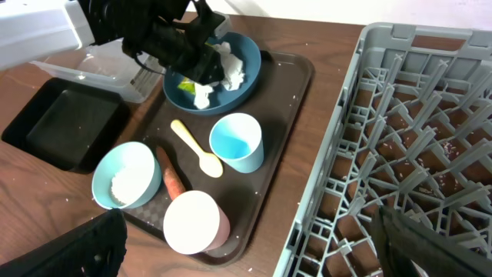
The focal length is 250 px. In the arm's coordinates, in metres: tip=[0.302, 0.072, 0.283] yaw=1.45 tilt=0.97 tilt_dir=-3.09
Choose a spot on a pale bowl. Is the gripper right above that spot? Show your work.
Pale bowl: at (108, 166)
Spot straight below the gripper: (291, 262)
Error right in the image ≈ -0.318 m
Error up in the image ≈ 0.160 m
Image right, in the arm's axes = (cos(yaw), sin(yaw)) = (cos(1.45), sin(1.45)) = (0.121, 0.993)
Image up, in the arm's axes = (-sin(yaw), cos(yaw)) = (-0.993, 0.121)
Move = error right · image right + error up · image up = -0.318 · (0.121, 0.993) + 0.160 · (-0.993, 0.121) = (-0.197, -0.296) m
New position = tip + move = (0.302, 0.072) + (-0.197, -0.296) = (0.105, -0.224) m
Length of the move = √((-0.197)² + (-0.296)²) = 0.356 m
Lined up (within 0.02 m)? 0.356 ≥ 0.02, so no
